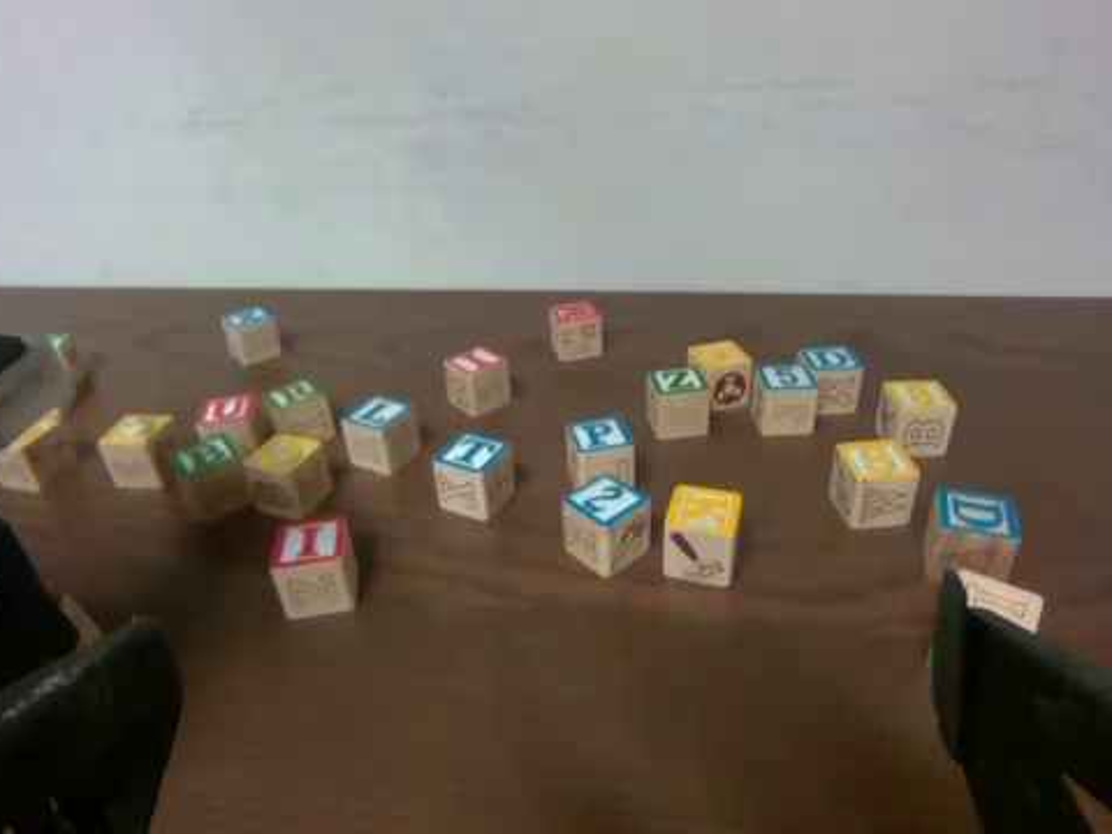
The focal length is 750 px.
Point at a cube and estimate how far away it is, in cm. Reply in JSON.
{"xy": [608, 508], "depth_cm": 33.3}
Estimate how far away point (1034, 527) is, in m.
0.362
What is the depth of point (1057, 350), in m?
0.510
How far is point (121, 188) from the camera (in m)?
0.641
